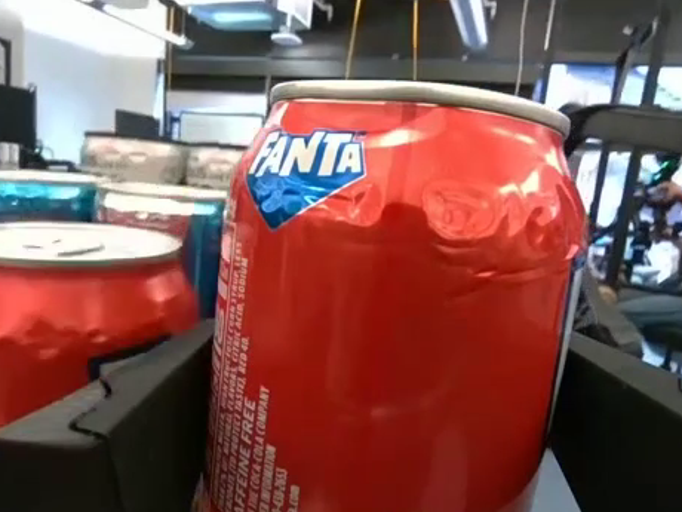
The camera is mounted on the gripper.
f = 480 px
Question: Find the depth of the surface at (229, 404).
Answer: I'd say 0.079 m.

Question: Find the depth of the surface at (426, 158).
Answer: I'd say 0.072 m.

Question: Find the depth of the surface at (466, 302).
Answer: I'd say 0.072 m.

